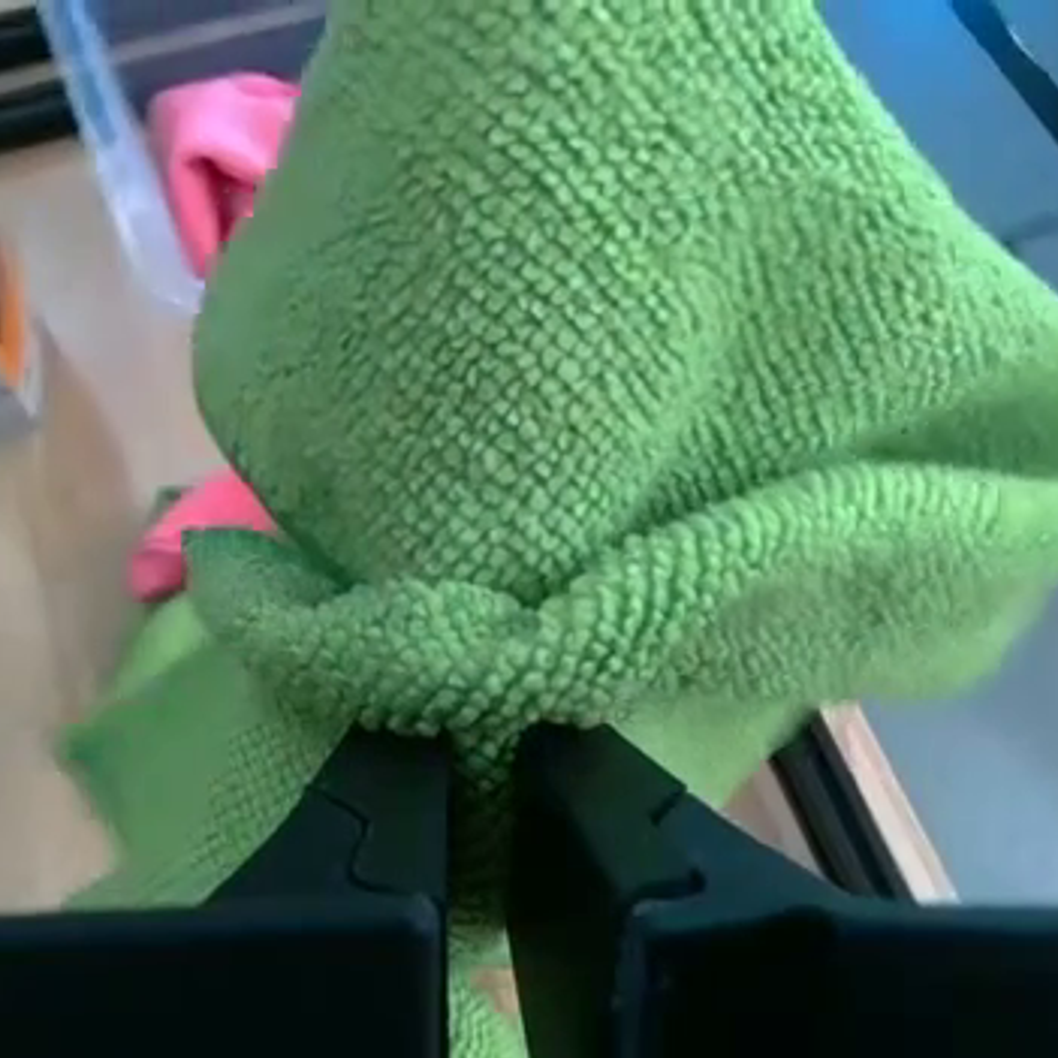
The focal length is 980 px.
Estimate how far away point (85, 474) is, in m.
0.426
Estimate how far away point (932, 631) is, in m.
0.100
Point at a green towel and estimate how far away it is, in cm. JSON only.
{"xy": [679, 432], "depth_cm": 9.2}
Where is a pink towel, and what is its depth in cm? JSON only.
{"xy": [224, 119], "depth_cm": 39.3}
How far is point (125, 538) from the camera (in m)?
0.415
